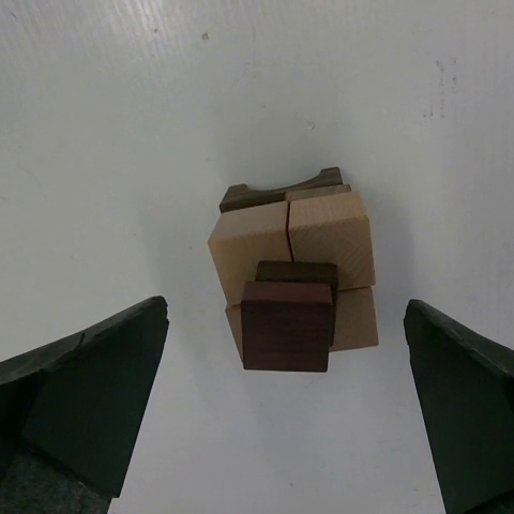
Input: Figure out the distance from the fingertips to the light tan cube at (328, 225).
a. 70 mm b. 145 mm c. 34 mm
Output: c.
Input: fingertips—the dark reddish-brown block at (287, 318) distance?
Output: 8 mm.
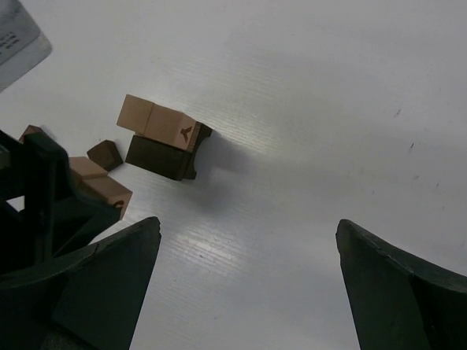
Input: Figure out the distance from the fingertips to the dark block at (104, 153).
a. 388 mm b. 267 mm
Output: b.
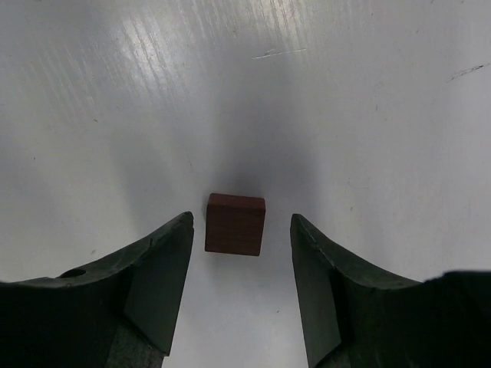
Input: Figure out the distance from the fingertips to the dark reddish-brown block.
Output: 6 mm.
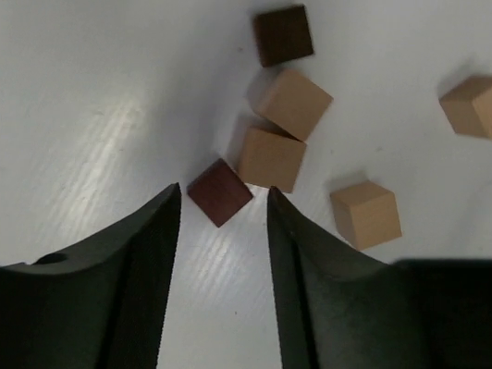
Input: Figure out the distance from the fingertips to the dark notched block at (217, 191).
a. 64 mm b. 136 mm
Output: a.
